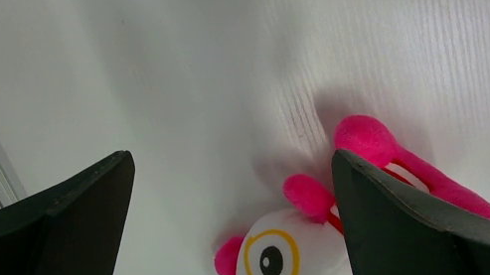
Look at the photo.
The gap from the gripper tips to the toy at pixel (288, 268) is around 140 mm.
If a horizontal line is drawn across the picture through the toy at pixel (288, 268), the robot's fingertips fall above it.
